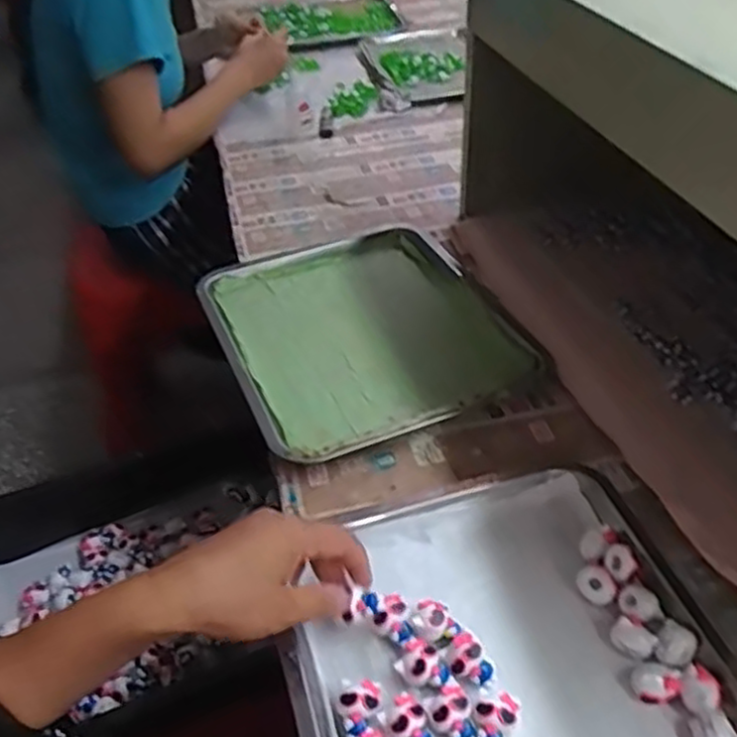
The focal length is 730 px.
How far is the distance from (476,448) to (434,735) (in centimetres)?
24.0

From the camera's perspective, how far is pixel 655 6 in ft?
1.667

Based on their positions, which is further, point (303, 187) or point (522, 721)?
point (303, 187)

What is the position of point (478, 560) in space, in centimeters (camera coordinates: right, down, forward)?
(7.7, 13.5, 50.2)

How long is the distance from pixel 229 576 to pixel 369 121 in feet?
2.922

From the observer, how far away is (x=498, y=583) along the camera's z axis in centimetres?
49.1

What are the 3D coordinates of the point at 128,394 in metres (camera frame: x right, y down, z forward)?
(-0.545, 0.060, 1.653)

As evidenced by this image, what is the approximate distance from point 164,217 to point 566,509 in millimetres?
884

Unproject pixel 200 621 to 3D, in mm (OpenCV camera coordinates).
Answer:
(-89, 134, 379)

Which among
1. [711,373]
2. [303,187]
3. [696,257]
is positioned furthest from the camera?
[303,187]

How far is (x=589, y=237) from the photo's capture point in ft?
2.609

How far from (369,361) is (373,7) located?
1166 mm

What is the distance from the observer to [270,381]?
2.153 feet

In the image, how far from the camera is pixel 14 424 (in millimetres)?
1703

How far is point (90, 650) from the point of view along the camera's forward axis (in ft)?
1.217

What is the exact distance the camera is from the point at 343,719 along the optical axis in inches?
16.13

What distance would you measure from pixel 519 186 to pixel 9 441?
1.336 meters

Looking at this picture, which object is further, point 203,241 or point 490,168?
point 203,241

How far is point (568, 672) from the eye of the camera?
43.9 centimetres

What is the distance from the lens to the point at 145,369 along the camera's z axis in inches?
66.58

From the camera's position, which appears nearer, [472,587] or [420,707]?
[420,707]

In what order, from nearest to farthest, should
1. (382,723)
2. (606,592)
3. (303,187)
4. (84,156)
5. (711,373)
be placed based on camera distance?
(382,723) < (606,592) < (711,373) < (303,187) < (84,156)

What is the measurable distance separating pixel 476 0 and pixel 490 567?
56.4cm
